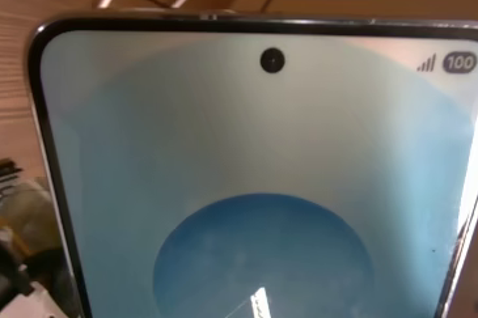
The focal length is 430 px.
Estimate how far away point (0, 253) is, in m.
0.462
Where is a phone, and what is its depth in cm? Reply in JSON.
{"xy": [273, 145], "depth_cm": 6.4}
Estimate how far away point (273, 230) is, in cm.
7.1
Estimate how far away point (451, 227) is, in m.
0.071
